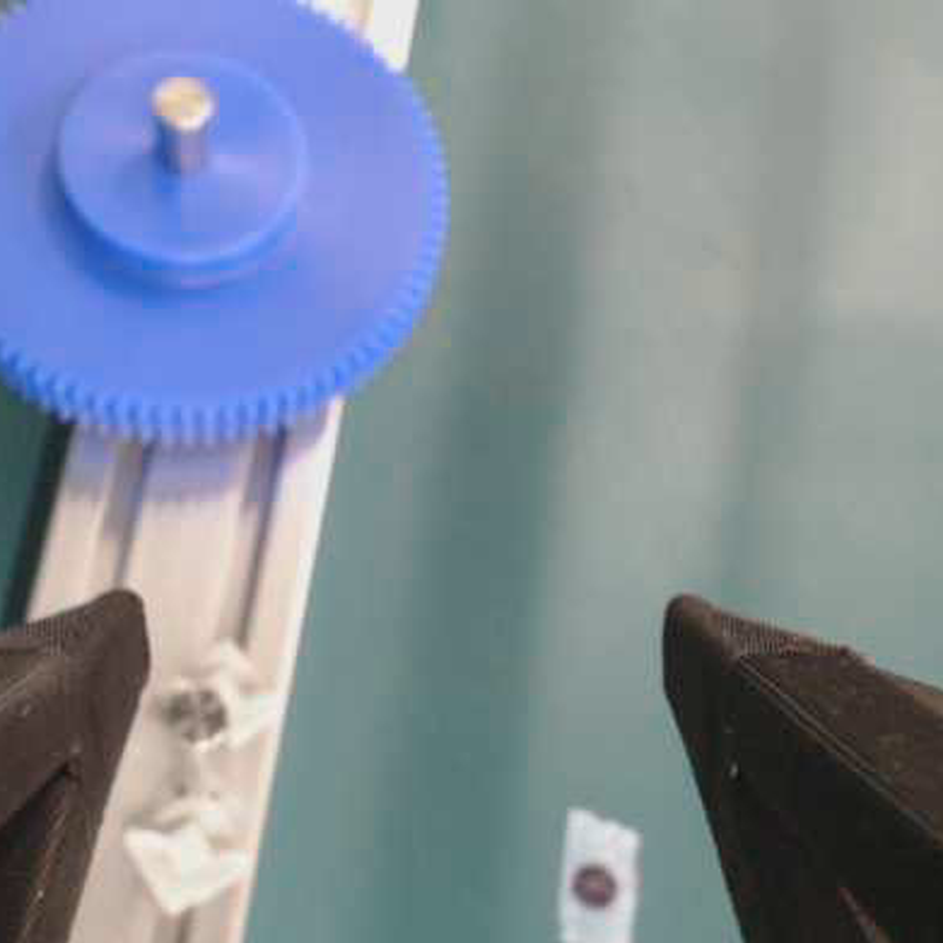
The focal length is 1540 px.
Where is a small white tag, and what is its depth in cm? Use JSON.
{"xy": [599, 879], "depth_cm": 35.3}
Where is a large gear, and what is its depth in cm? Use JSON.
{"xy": [170, 300], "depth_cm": 32.9}
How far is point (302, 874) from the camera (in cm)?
34.3
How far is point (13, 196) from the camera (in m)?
0.328
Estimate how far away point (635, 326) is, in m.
0.413
